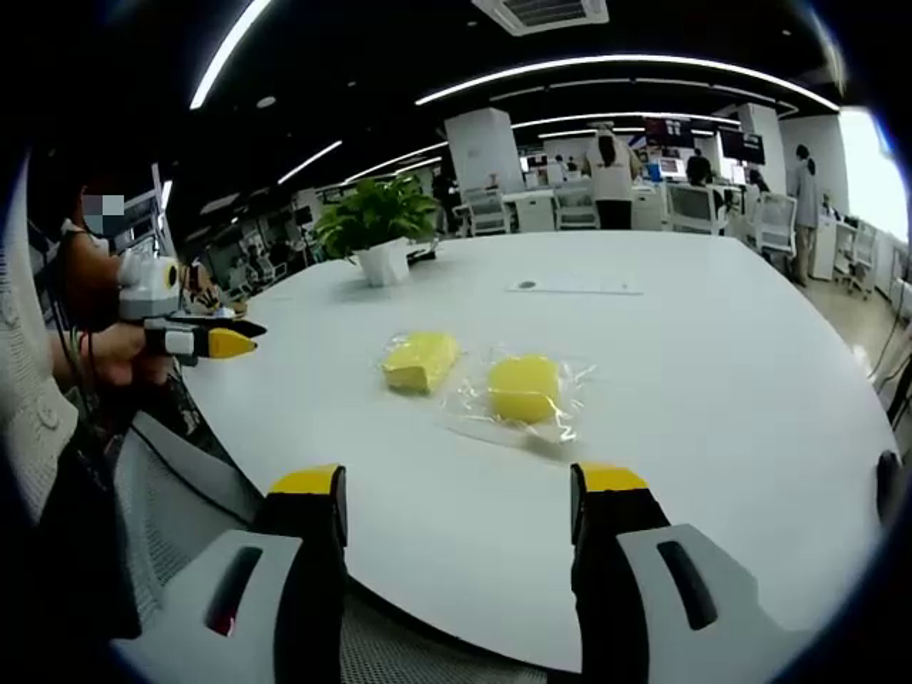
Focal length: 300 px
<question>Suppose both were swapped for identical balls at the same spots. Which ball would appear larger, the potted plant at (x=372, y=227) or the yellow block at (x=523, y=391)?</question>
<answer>the yellow block</answer>
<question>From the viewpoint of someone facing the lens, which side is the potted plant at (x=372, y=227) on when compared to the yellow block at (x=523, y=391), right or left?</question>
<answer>right</answer>
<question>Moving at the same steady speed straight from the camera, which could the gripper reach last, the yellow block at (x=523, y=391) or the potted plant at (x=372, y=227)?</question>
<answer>the potted plant</answer>
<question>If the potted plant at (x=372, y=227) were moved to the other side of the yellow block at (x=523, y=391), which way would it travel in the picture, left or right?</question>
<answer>right</answer>
